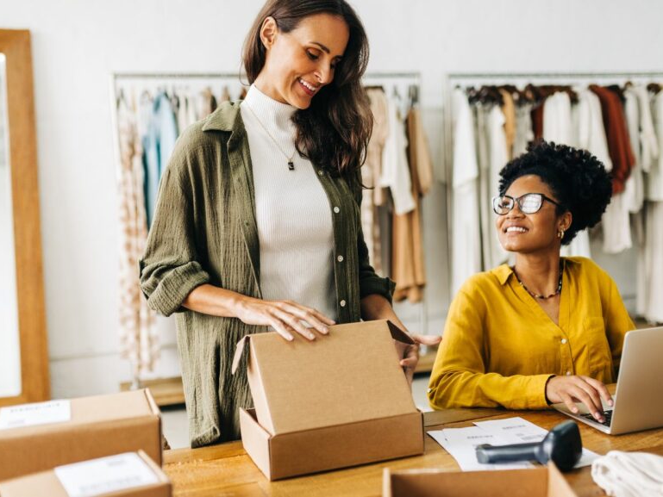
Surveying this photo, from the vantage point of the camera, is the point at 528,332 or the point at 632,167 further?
the point at 632,167

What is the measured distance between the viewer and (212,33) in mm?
4406

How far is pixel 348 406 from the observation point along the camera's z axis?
1.26 meters

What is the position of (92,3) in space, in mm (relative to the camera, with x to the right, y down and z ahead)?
(-1308, -1342, 4194)

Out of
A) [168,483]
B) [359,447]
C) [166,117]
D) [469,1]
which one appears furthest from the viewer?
[469,1]

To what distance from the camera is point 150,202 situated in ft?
13.1

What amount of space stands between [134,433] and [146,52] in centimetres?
356

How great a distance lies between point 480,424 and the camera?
155 cm

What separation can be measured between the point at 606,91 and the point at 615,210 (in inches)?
28.5

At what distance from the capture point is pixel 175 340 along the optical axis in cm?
434

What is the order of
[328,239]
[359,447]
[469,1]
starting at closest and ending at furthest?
[359,447] < [328,239] < [469,1]

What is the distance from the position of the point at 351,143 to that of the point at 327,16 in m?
0.31

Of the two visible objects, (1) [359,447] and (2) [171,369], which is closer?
(1) [359,447]

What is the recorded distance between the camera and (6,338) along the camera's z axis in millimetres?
4200

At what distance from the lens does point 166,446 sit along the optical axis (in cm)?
165

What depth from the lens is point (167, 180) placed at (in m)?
1.61

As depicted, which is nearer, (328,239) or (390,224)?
(328,239)

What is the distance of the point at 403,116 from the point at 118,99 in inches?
65.6

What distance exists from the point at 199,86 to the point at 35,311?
154 centimetres

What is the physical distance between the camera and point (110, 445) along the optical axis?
3.58 feet

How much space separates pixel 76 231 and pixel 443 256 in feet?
7.34

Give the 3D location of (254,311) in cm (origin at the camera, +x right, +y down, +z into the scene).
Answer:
(-14, 12, 141)

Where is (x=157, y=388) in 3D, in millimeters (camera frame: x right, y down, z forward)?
(-959, 775, 4207)
